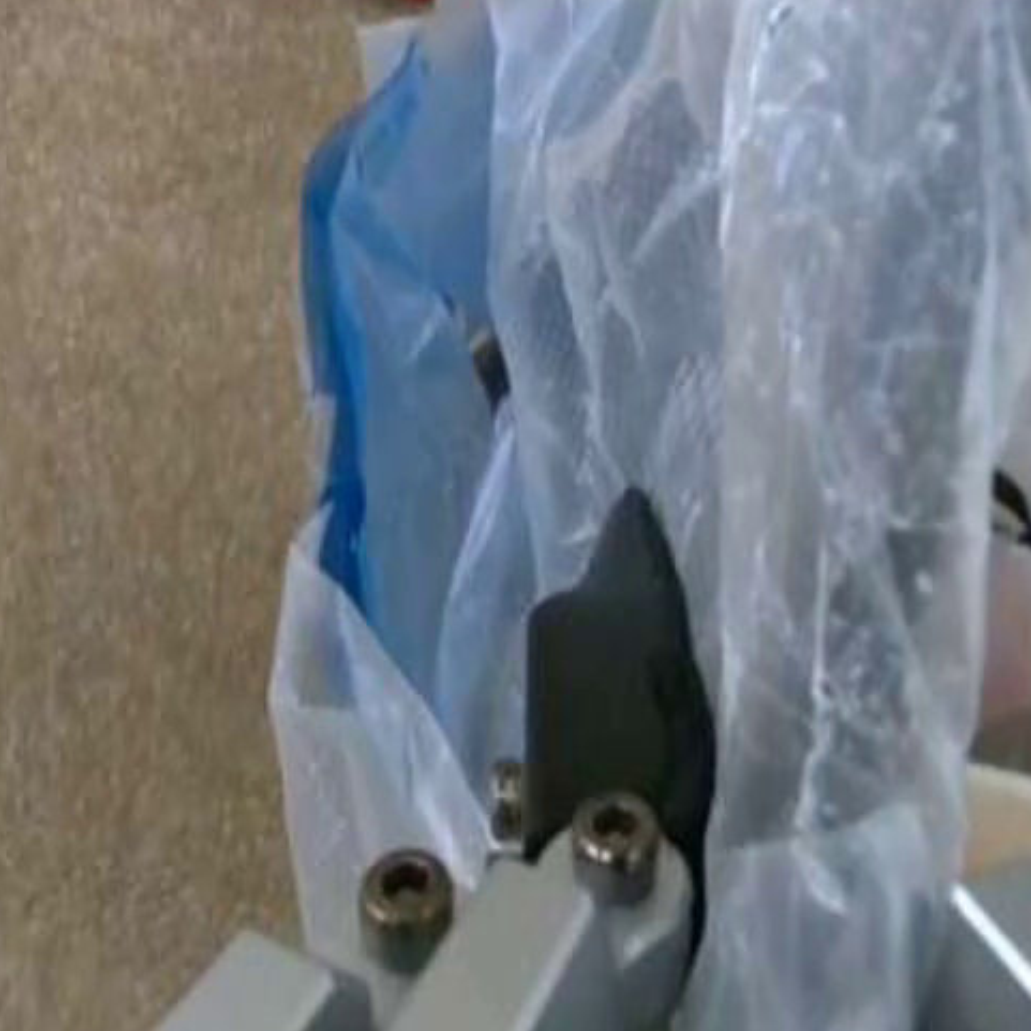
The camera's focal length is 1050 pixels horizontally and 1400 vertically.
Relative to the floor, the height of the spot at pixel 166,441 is 0.0 cm.
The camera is 34.6 cm above the floor.
